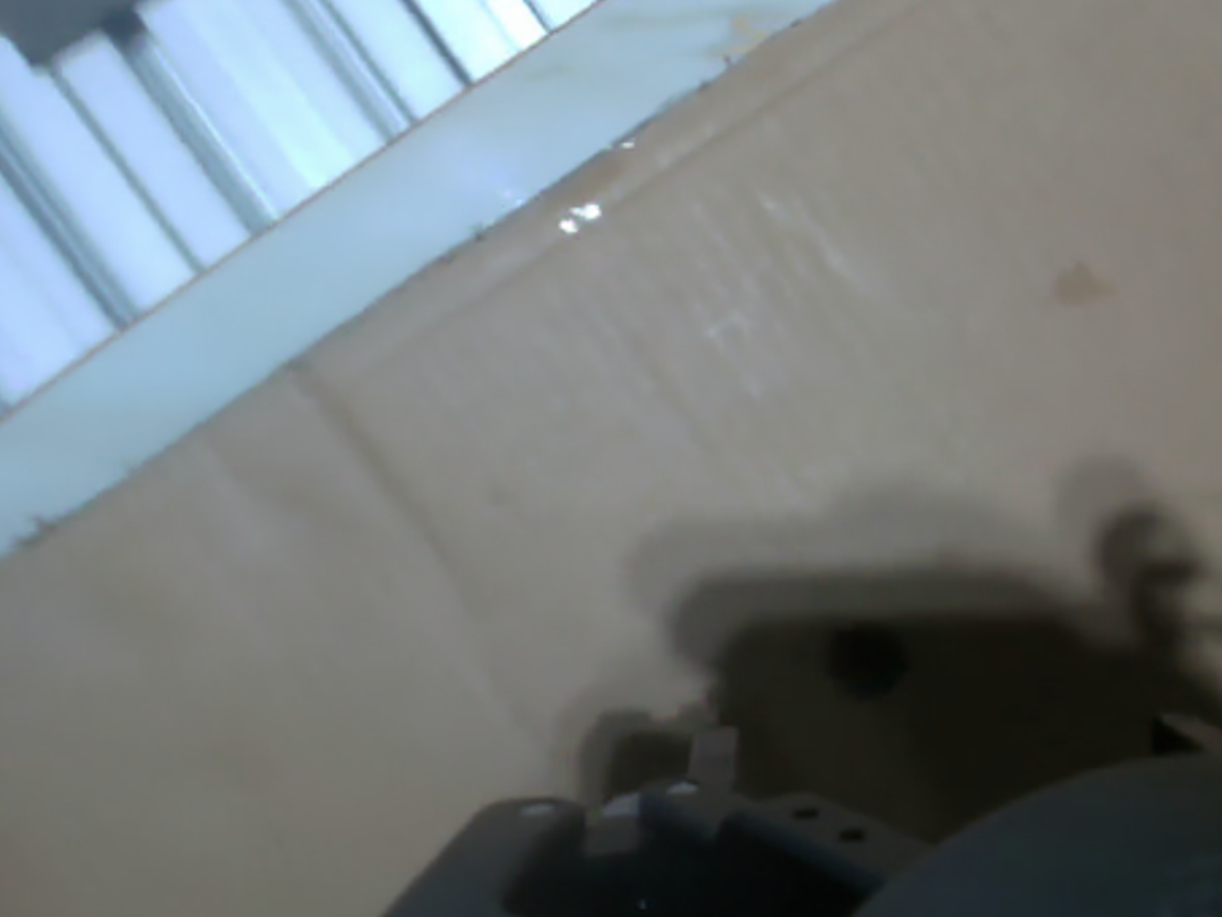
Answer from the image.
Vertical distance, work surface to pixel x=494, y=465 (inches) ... 0.0
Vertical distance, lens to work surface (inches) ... 13.3
